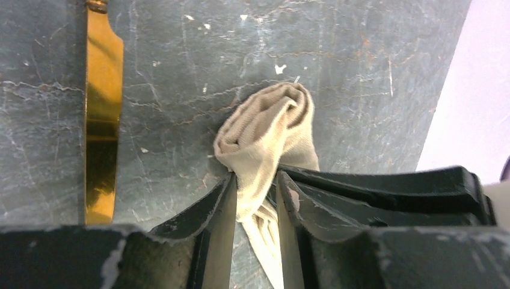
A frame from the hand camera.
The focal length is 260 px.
**How deep is the gold blade @ x=105, y=46 relative to the fingertips, in the gripper's pointing direction? Use a full sentence.**
The remaining forward travel before the fingers are even with the gold blade @ x=105, y=46 is 15 mm.

**How much lateral travel brings the tool tip in line with the gold blade @ x=105, y=46? Use a full sentence.**
Compared with the fingertips, the gold blade @ x=105, y=46 sits off to the side by 59 mm left.

